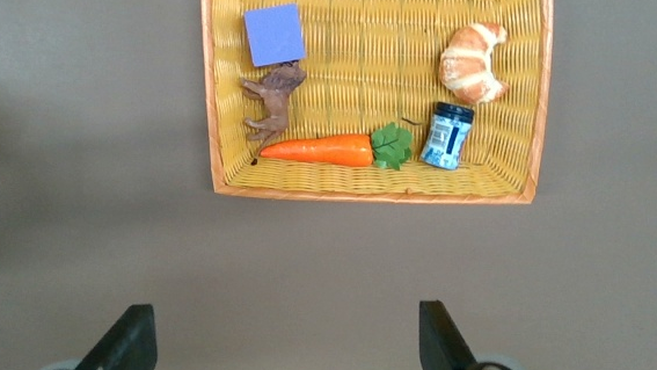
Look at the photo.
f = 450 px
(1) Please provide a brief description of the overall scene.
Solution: A yellow woven basket with a wooden-coloured rim rests on a plain grey surface and holds several small items, including a toy animal, a croissant and a carrot. A blue block and a small container with a dark lid are also inside it. Two dark gripper fingers are visible at the bottom of the photo.
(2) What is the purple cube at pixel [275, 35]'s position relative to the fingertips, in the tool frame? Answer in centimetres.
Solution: 3.5 centimetres to the left, 14.2 centimetres up and 35.2 centimetres forward
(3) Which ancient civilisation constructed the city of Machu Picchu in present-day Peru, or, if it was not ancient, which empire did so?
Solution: Machu Picchu was constructed by the Inca Empire in the fifteenth century.
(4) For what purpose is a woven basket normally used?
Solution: A woven basket is normally used for holding, storing or carrying items.
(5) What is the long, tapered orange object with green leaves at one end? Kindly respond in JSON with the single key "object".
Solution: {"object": "carrot"}
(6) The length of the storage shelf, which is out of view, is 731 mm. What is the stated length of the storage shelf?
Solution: It is 731 mm.
